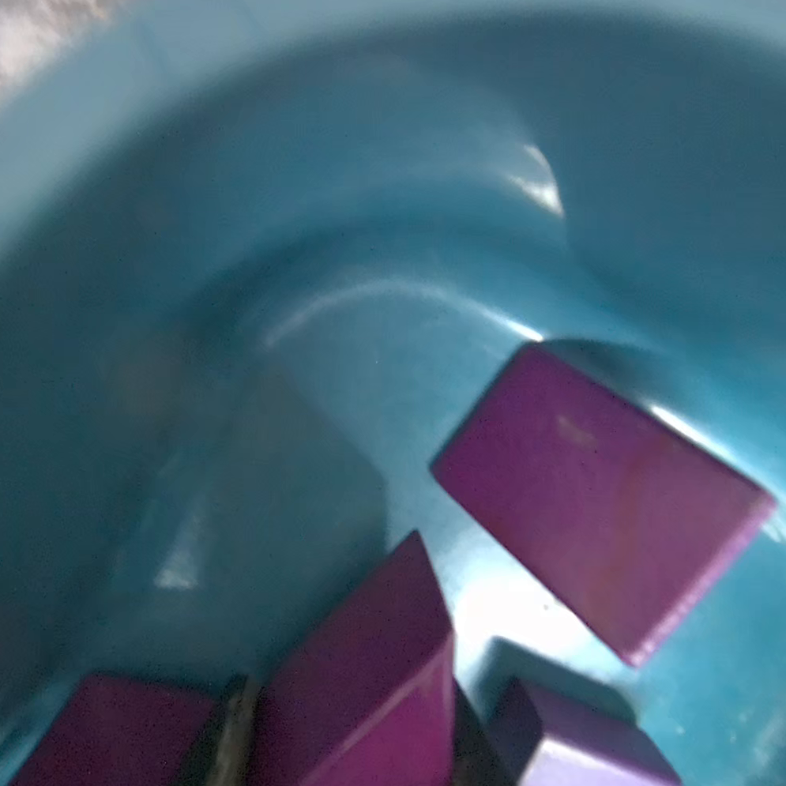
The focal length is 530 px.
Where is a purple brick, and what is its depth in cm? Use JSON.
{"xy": [618, 509], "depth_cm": 7.5}
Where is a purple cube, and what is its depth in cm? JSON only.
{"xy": [349, 780], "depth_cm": 6.8}
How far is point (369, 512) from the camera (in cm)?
9.7
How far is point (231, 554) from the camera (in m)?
0.10
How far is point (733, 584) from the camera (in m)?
0.10
